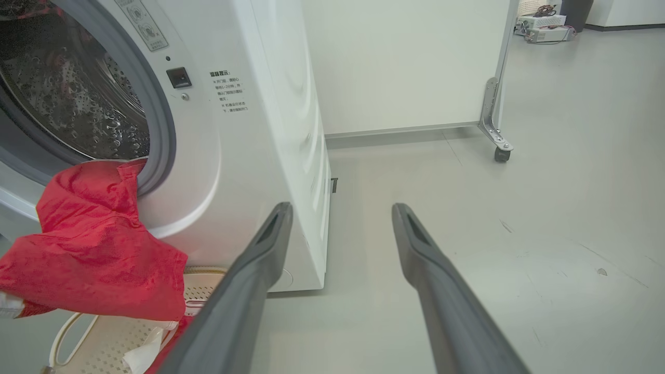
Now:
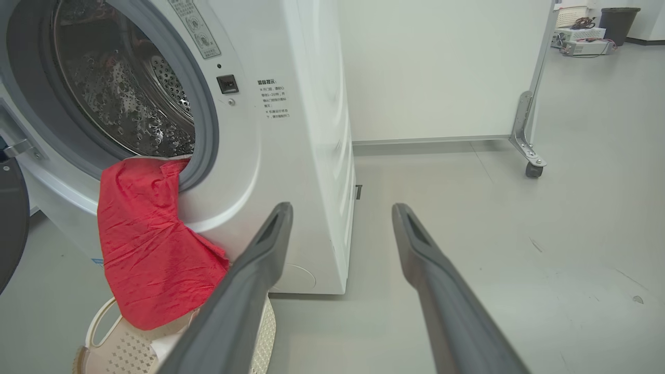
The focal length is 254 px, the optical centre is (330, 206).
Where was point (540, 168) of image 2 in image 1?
[508, 152]
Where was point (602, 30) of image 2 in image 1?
[563, 17]
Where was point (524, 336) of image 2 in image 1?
[498, 315]
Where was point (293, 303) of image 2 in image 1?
[272, 302]
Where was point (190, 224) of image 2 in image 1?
[152, 229]
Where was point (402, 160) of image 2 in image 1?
[377, 151]
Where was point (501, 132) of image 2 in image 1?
[470, 119]
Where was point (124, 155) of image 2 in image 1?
[78, 159]
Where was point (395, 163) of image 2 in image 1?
[370, 155]
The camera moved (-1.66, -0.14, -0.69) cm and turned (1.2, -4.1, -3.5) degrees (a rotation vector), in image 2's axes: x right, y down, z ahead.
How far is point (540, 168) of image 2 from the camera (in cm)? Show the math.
Same point in image 1: (508, 152)
Lens distortion: small
Without the rotation = (508, 152) rotated by (-1.2, 4.1, 3.5) degrees = (539, 167)
Parallax in x = 539 - 540 = -1 px, too small to triangulate
Depth by eye ≈ 74.0 cm
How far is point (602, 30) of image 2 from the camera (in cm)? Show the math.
Same point in image 1: (563, 17)
Lens distortion: too large to triangulate
Depth by eye ≈ 211.6 cm
